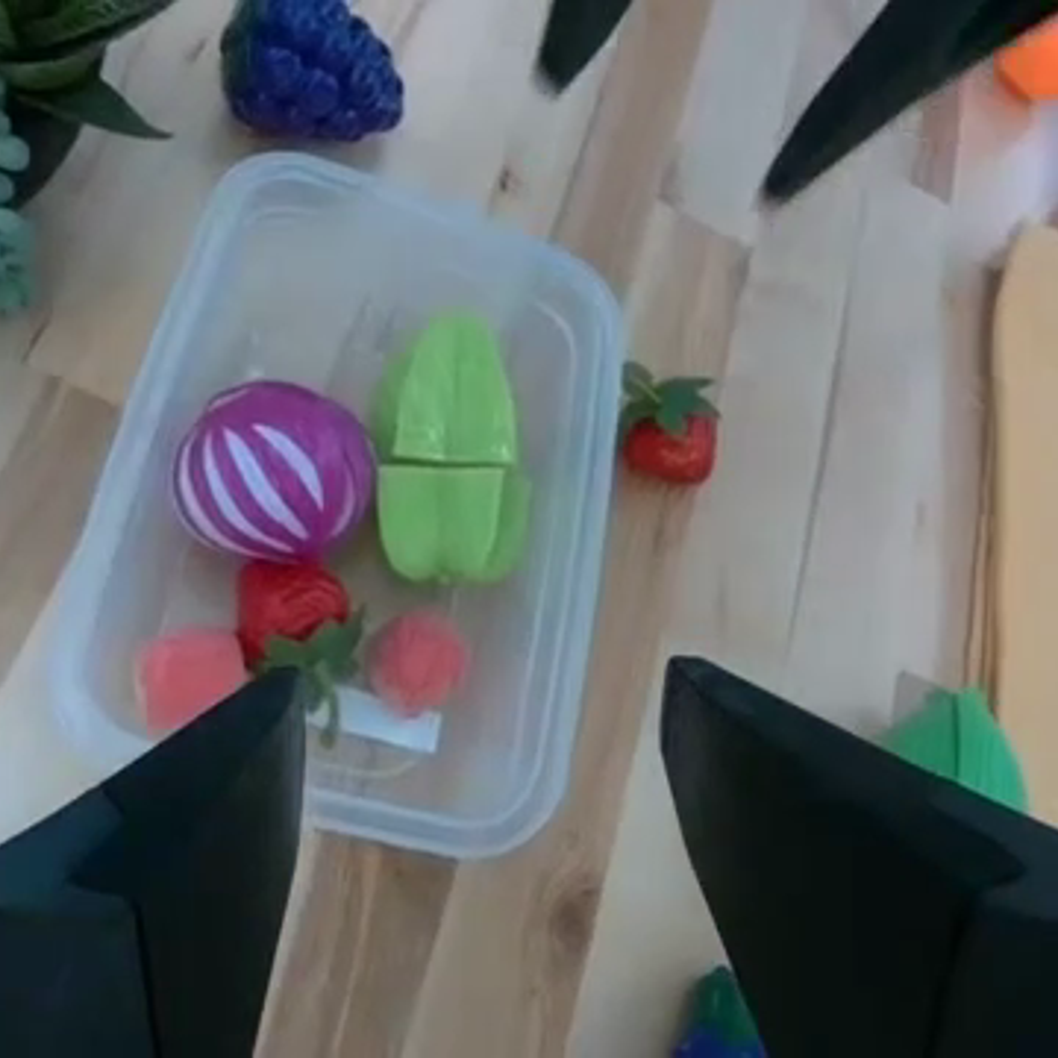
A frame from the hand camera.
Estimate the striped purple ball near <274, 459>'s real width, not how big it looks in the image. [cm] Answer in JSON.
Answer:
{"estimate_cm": 5.0}
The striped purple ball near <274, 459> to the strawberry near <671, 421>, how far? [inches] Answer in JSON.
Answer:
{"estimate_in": 5.3}
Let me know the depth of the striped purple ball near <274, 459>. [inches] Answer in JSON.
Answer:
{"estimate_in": 9.2}
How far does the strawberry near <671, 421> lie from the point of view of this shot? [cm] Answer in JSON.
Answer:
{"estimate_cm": 30.0}
